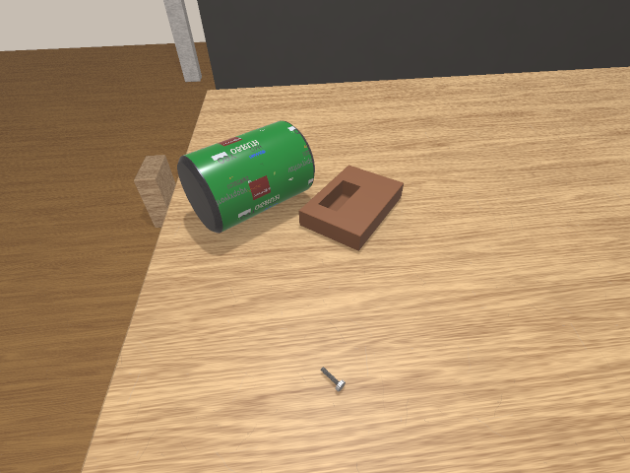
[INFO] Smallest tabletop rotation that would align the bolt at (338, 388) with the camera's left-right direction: 44 degrees
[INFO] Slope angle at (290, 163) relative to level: 62 degrees
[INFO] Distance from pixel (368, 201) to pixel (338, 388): 6.9 in
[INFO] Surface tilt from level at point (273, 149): 35 degrees
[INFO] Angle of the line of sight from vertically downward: 47 degrees
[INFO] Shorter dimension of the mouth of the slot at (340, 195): 0.8 in
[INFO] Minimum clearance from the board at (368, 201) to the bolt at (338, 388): 4.4 in
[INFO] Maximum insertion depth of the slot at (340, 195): 0.7 in
